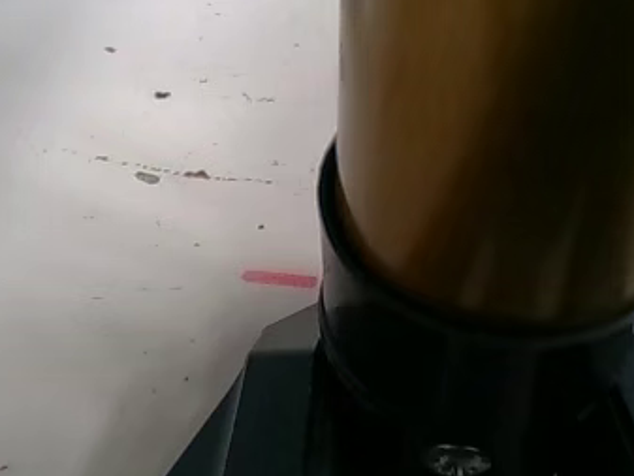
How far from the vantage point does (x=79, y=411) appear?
9.7 centimetres

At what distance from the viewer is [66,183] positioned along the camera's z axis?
124 mm

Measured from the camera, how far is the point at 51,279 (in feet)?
0.362

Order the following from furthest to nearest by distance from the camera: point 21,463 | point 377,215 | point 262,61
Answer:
point 262,61
point 21,463
point 377,215

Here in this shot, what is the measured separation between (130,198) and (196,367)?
0.114 feet

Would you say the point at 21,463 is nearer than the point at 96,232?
Yes

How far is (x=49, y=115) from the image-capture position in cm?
13.6

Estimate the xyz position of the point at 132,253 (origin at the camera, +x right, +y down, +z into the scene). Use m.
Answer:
(-0.028, 0.002, 0.114)

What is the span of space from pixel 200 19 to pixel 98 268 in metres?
0.069

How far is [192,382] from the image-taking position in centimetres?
9.9

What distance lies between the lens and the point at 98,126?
0.134 m

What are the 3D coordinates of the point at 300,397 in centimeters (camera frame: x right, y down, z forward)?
(-0.2, 1.5, 6.9)

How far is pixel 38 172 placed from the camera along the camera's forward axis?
12.6 centimetres

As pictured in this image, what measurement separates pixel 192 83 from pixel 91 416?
7.1 cm

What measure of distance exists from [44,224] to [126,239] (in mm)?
13

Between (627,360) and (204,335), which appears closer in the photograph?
(627,360)

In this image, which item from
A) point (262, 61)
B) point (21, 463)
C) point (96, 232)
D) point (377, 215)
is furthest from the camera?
point (262, 61)

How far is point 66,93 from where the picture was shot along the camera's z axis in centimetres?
14.1

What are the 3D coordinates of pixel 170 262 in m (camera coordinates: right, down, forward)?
(-0.022, 0.004, 0.113)

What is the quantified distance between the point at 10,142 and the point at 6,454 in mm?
59

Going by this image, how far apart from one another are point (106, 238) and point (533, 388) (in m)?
0.075

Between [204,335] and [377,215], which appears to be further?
[204,335]

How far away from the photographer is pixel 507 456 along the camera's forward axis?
7.1cm
